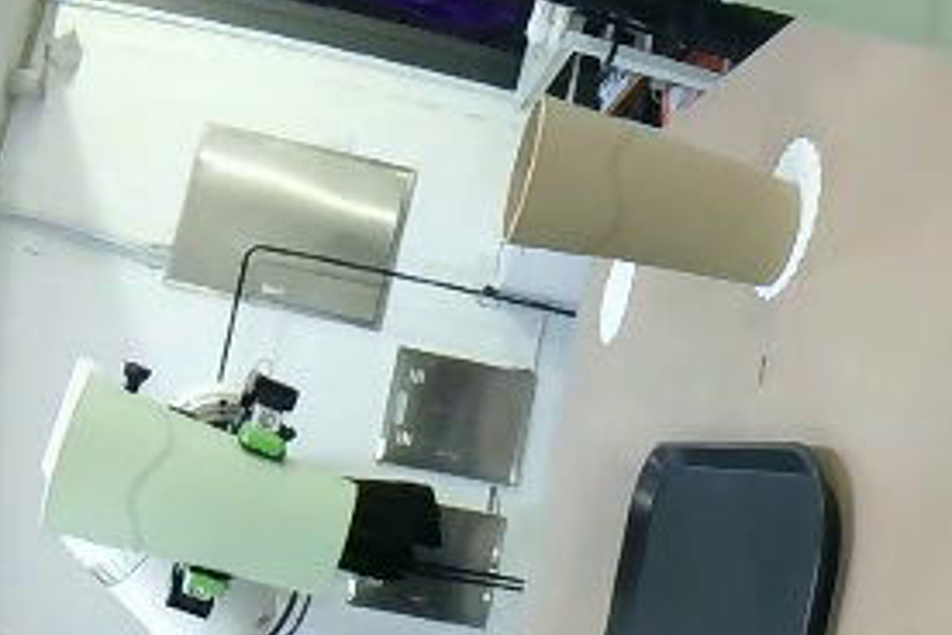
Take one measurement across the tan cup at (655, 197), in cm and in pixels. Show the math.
Real size: about 7.3 cm
Edge pixels: (642, 265), (668, 136)
Apparent size = sqrt((668 - 642)^2 + (265 - 136)^2) = 132 px
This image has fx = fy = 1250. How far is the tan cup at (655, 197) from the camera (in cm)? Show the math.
Depth = focal length * real size / apparent size = 1250 * 7.3 / 132 = 69.1 cm
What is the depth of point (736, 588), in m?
0.669
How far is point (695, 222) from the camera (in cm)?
67.5
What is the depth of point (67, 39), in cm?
424.2
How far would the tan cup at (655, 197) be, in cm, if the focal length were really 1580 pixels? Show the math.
Depth = focal length * real size / apparent size = 1580 * 7.3 / 132 = 87.4 cm
